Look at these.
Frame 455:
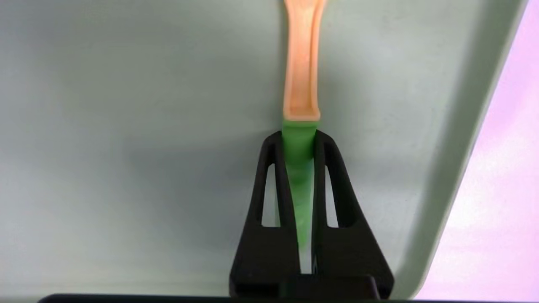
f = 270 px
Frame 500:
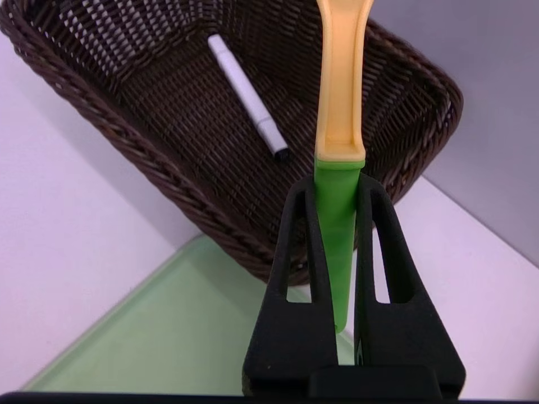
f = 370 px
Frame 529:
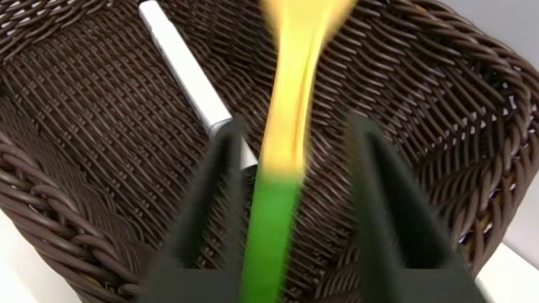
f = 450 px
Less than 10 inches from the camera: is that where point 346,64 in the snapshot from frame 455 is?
yes
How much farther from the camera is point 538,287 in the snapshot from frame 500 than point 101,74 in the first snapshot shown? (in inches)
7.7 inches
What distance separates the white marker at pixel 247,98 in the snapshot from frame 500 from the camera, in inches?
13.4 inches
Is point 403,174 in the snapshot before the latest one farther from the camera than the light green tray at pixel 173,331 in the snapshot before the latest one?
no
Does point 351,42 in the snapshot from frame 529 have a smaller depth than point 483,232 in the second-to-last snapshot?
yes
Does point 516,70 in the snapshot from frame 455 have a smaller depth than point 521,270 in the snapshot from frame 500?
yes
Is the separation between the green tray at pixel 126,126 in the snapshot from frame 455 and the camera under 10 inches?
yes
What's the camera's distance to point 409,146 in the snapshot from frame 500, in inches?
10.0 inches
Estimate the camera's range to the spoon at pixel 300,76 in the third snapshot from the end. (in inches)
4.3 inches
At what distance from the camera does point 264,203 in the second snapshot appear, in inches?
12.2 inches
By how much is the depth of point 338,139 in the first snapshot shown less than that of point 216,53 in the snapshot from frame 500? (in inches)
9.5 inches
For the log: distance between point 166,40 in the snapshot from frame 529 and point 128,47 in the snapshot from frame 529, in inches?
1.2 inches
